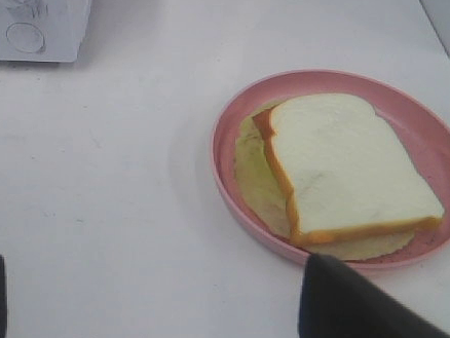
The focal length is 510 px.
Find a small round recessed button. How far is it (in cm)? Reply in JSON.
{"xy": [26, 38], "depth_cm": 49.7}
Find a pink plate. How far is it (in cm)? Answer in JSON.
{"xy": [437, 152], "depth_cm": 44.2}
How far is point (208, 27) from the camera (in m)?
0.582
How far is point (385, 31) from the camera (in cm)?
57.8
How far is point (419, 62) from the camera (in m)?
0.544
